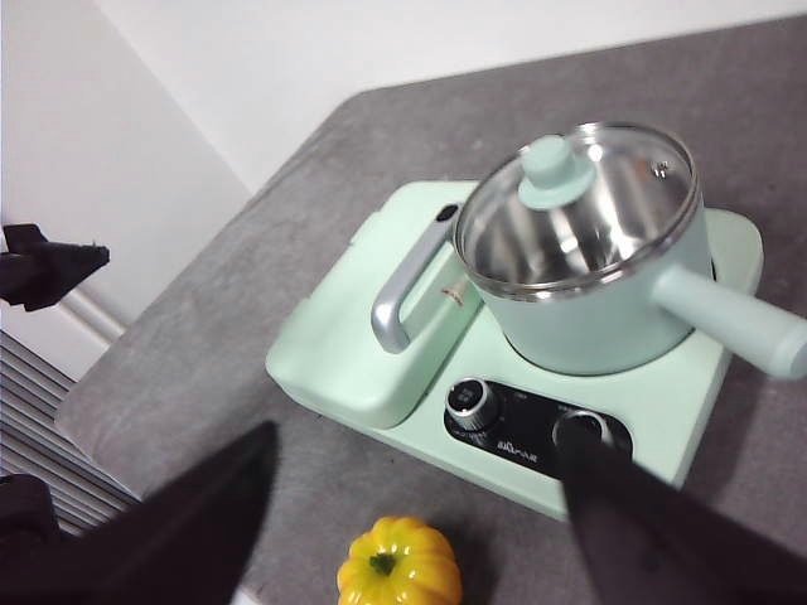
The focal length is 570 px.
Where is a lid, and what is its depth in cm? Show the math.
Position in the image: (593, 201)
Edges: (459, 254), (693, 164)
Size in pixels = √((693 - 459)² + (254 - 164)²) = 251 px
Actual size ≈ 15.5 cm
Depth = focal length · actual size / size in pixels = 570 · 15.5 / 251 = 35.2 cm
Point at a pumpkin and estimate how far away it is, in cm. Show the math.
Position in the image: (399, 564)
Edges: (346, 560), (454, 560)
Size in pixels = 454 - 346 = 108 px
Actual size ≈ 7.3 cm
Depth = focal length · actual size / size in pixels = 570 · 7.3 / 108 = 38.5 cm
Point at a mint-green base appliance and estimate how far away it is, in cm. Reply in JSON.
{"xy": [325, 358], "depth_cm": 47.4}
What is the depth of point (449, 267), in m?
0.46
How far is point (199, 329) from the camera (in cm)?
78.1
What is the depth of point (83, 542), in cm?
7.7
